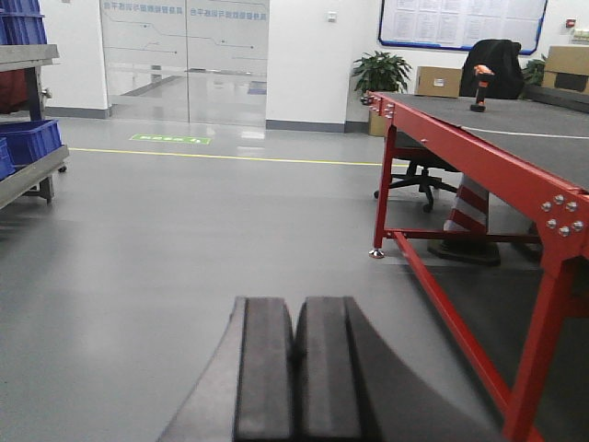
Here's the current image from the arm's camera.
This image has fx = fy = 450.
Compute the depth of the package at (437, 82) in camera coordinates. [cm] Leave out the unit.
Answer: 241.3
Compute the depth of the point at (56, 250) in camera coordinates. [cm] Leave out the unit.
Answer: 213.2
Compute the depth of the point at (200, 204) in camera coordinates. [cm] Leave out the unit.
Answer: 283.0
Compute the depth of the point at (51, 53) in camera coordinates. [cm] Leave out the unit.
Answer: 234.9
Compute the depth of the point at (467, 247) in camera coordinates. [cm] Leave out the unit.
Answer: 234.6
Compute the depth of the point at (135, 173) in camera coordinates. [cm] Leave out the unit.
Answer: 337.5
